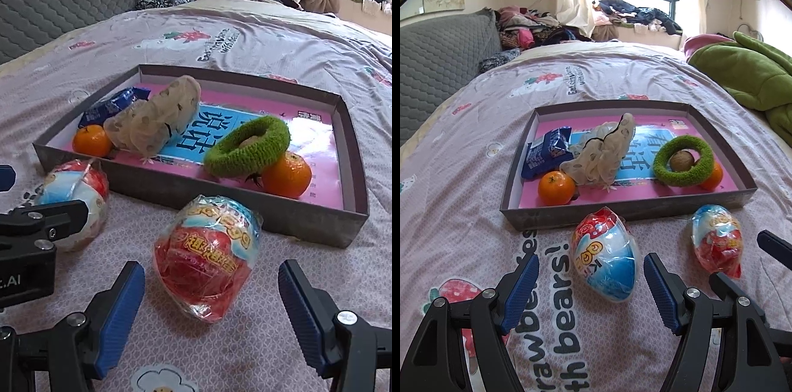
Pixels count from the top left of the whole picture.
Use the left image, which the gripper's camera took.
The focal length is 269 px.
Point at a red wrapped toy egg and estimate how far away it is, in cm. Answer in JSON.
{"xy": [207, 253], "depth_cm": 12.5}
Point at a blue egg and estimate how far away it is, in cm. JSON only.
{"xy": [93, 199], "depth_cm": 16.1}
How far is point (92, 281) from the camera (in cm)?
15.5
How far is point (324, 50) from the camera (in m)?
0.528
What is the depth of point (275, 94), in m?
0.339
